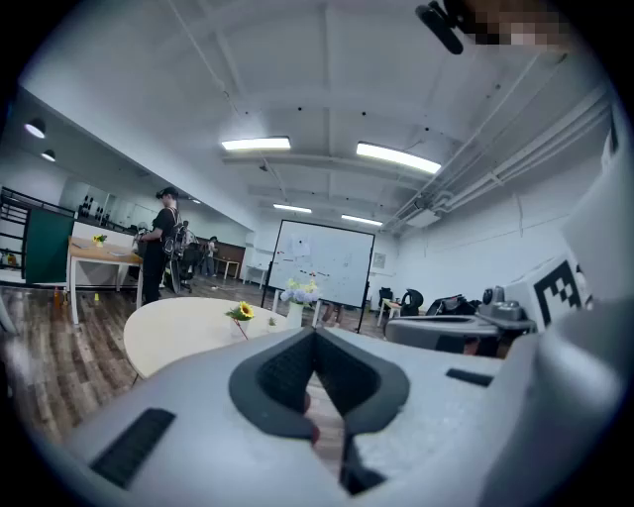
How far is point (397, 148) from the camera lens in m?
2.201

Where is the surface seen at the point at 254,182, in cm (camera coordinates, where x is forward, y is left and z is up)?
(419.3, 191.9, 220.1)

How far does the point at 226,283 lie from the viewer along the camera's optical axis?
423.0 centimetres

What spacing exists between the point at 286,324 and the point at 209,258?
200.70 inches

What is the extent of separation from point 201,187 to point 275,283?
2.916m

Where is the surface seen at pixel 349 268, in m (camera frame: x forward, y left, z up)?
(1.692, -0.386, -0.181)

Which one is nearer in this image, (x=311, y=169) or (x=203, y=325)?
(x=203, y=325)

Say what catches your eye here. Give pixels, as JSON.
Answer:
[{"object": "table", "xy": [179, 327]}]

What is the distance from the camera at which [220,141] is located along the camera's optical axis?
256.6 centimetres

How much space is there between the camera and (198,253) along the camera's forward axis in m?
2.673

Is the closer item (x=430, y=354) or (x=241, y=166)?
(x=430, y=354)

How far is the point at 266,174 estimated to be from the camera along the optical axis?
3.750 m

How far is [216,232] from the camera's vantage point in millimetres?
4794

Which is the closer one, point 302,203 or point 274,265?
point 274,265

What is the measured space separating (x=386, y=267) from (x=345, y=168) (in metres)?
3.450

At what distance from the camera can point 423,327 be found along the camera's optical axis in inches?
3.74

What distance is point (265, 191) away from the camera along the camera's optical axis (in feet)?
14.916

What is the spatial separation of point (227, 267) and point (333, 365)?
5838mm
